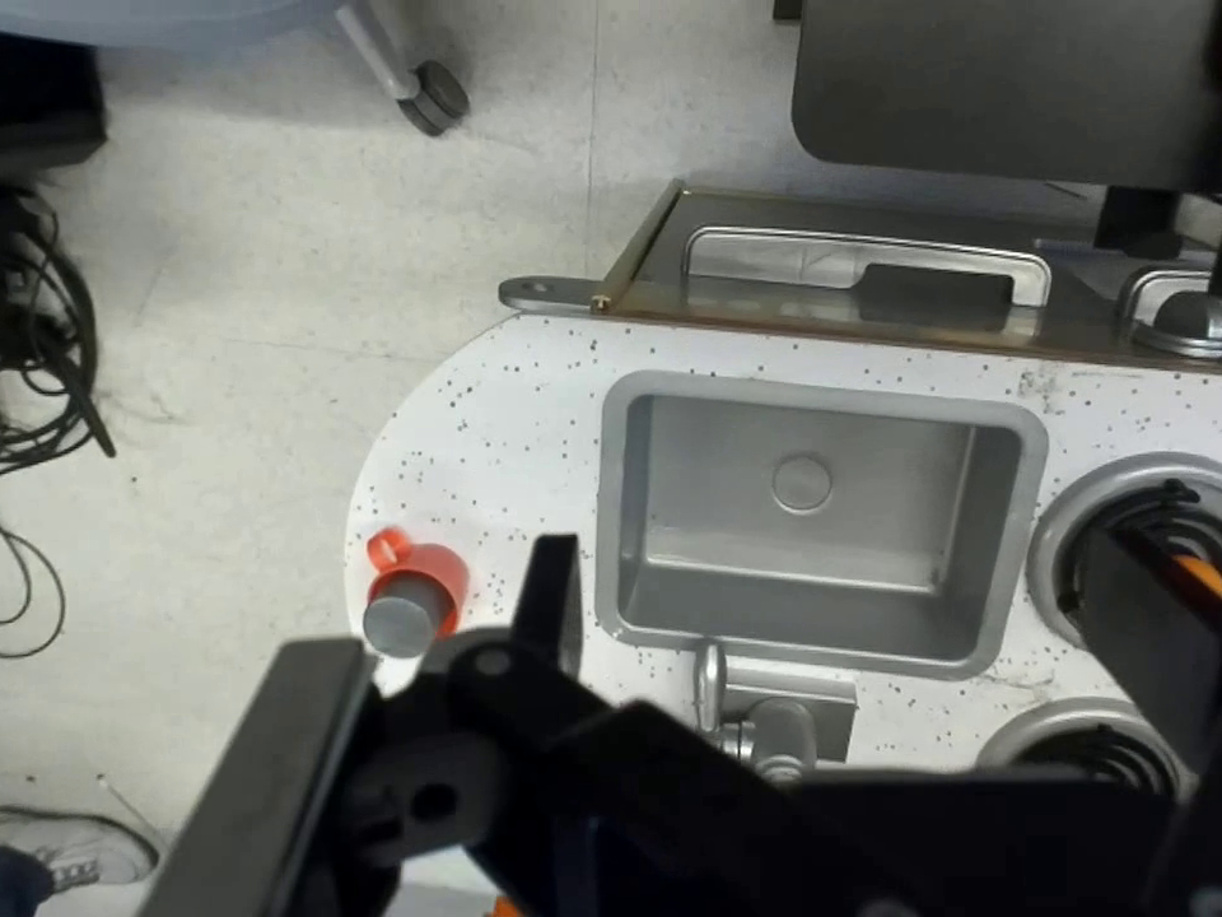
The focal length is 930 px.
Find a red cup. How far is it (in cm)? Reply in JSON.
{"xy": [447, 573], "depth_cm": 56.7}
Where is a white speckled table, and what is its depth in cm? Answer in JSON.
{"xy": [502, 433], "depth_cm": 55.2}
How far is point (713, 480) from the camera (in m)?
0.621
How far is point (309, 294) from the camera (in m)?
1.109
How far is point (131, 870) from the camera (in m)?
1.496
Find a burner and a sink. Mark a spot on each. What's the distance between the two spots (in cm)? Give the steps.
Burner: at (1151, 471), depth ≈ 51.7 cm
Sink: at (805, 549), depth ≈ 63.5 cm
Offset in the image plane ≈ 18.4 cm
Depth offset = 63.5 - 51.7 = 11.8 cm
Straight-line distance = √(offset in the image plane² + depth offset²) = √(18.4² + 11.8²) = 21.9 cm
